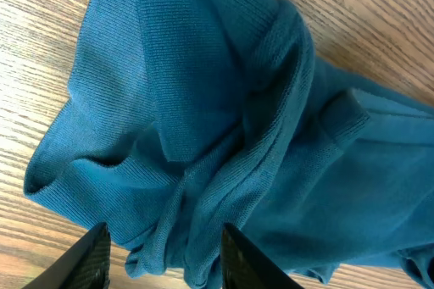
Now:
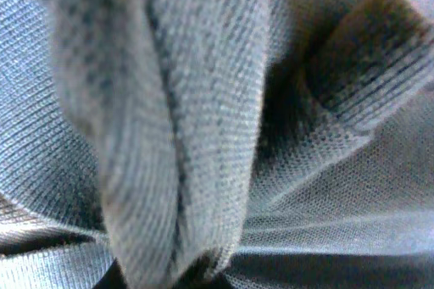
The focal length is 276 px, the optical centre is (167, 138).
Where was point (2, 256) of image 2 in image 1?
[104, 164]
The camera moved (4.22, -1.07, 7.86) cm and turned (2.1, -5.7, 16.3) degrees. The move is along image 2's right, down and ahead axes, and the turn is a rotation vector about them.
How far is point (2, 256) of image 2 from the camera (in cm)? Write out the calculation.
Same point in image 1: (104, 164)
Lens distortion: small
Without the rotation = (104, 164) rotated by (-2.1, 5.7, -16.3) degrees = (143, 186)
Parallax in x = 143 - 2 = 141 px
Pixels from centre = 143 - 167 = -24 px
Depth = (focal length * move right - pixels from centre * move ahead) / parallax = (276 * 4.22 - (-24) * 7.86) / 141 = (1164.72 - (-188.64)) / 141 = 1353.36 / 141 = 9.6 cm
